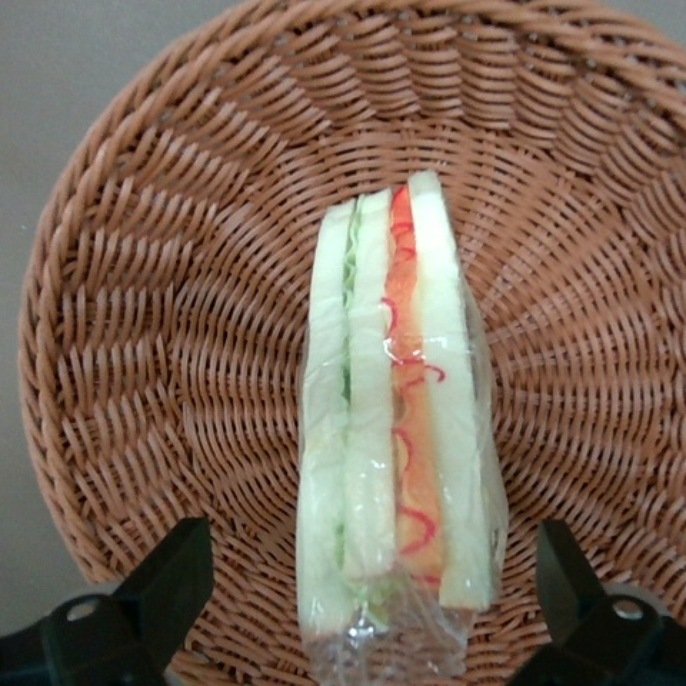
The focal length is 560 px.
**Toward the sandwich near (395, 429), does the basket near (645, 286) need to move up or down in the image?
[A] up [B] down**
B

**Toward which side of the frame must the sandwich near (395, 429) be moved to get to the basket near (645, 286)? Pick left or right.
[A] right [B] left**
A

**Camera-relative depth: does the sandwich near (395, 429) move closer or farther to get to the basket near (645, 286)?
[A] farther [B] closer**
A

